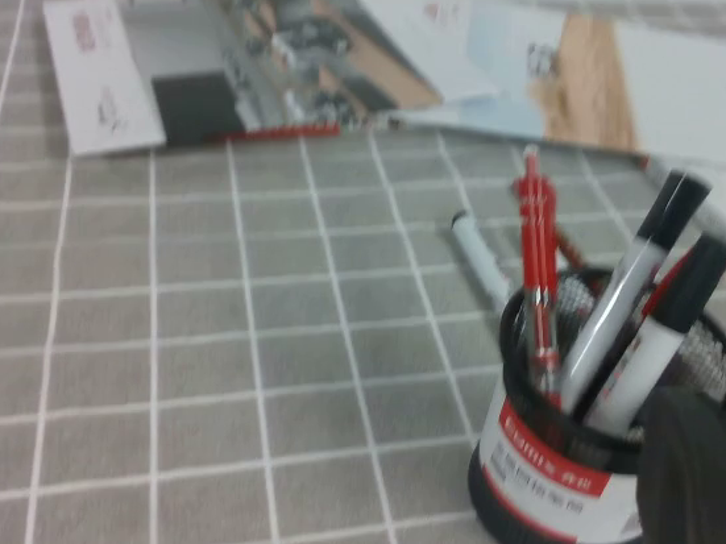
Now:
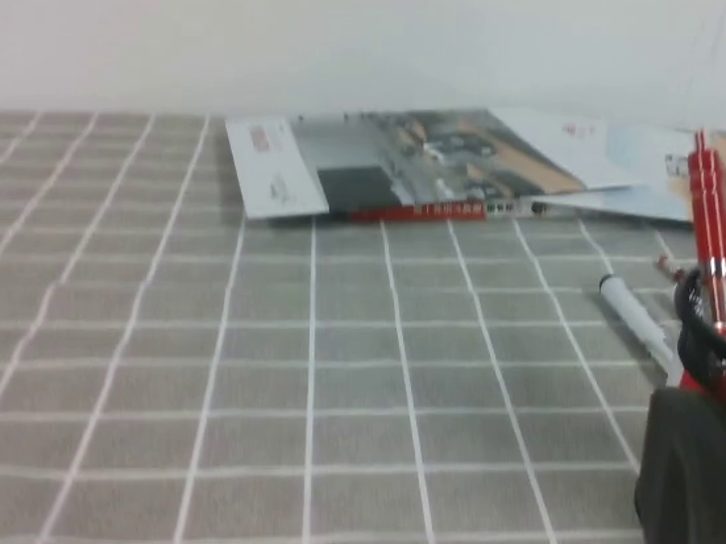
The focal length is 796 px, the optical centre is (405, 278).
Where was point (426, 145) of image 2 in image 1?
[275, 38]
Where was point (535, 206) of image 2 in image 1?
[391, 120]
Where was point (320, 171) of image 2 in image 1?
[156, 82]
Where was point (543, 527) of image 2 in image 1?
[383, 518]
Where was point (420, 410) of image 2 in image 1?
[269, 391]
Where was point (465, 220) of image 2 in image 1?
[319, 137]
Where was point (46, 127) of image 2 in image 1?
out of view
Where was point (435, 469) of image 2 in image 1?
[282, 462]
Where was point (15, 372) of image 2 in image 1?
out of view
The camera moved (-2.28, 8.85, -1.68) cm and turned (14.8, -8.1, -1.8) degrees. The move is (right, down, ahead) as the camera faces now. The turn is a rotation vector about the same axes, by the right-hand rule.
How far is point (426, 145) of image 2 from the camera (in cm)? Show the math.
Match in image 1: (275, 38)
Lens distortion: small
Without the rotation = (275, 38) rotated by (-14.8, 8.1, 1.8) degrees = (396, 250)
Parallax in y = 250 - 145 = 105 px
Pixels from centre = 250 - 278 = -28 px
Depth = (focal length × move down - pixels from centre × move ahead) / parallax = (796 × 8.85 - (-28) × (-1.68)) / 105 = (7044.6 - 47.04) / 105 = 6997.56 / 105 = 66.6 cm
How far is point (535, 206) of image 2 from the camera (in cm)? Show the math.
Match in image 1: (391, 120)
Lens distortion: small
Without the rotation = (391, 120) rotated by (-14.8, 8.1, 1.8) degrees = (506, 329)
Parallax in y = 329 - 206 = 123 px
Pixels from centre = 329 - 278 = 51 px
Depth = (focal length × move down - pixels from centre × move ahead) / parallax = (796 × 8.85 - 51 × (-1.68)) / 123 = (7044.6 - (-85.68)) / 123 = 7130.28 / 123 = 58.0 cm
